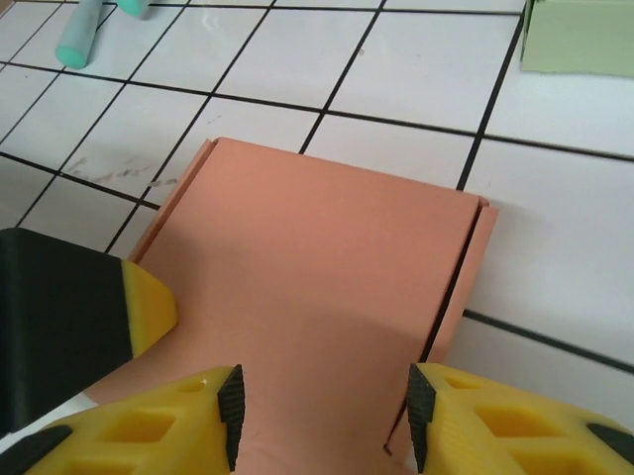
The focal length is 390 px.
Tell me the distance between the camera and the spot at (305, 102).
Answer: About 26.8cm.
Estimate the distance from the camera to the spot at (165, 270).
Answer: About 18.6cm.
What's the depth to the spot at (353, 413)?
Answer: About 13.8cm.
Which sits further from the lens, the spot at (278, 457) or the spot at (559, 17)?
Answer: The spot at (559, 17).
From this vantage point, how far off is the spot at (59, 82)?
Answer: About 37.6cm.
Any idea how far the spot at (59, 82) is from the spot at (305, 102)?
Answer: About 27.1cm.
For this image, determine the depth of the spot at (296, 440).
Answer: About 13.9cm.
